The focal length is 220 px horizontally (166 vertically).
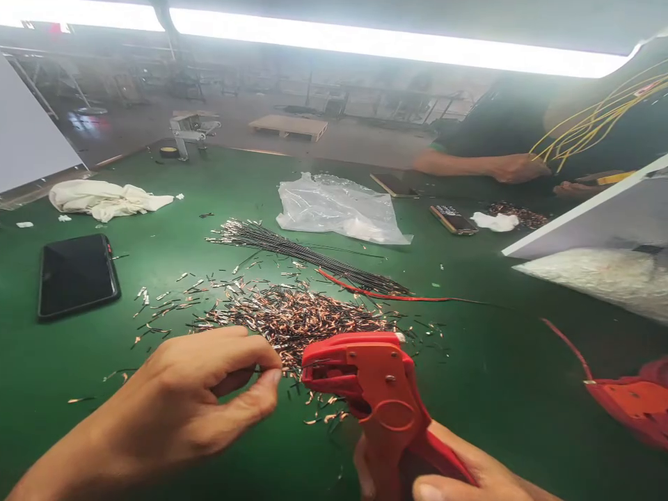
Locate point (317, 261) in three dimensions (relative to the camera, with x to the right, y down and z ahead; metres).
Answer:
(-0.030, 0.024, 0.371)

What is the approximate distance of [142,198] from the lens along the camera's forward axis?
0.365 metres

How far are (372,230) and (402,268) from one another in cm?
10.3

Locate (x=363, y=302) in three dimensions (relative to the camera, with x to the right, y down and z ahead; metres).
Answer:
(0.038, 0.098, 0.331)

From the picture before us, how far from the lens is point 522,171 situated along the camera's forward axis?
623 mm

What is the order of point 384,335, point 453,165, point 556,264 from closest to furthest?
point 384,335 < point 556,264 < point 453,165

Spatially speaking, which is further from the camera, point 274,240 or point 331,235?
point 331,235

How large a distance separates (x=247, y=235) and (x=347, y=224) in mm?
202

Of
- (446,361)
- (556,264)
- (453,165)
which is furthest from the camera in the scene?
(453,165)

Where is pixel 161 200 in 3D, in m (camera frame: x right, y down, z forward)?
(-0.355, -0.139, 0.392)

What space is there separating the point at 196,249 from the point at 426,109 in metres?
7.332

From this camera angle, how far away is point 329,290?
33.2 cm

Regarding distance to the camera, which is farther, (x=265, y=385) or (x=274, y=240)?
(x=274, y=240)

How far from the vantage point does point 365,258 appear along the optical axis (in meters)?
0.408

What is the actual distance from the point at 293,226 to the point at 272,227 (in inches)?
1.67

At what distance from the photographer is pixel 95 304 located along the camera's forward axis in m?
0.219

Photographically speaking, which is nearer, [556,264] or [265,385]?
[265,385]

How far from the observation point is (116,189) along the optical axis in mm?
333

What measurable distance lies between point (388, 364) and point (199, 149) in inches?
34.77

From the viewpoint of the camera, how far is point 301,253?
0.376 metres

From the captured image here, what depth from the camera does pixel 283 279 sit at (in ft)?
1.070

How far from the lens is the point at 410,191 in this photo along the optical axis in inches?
26.52

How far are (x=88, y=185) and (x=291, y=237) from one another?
1.230 ft
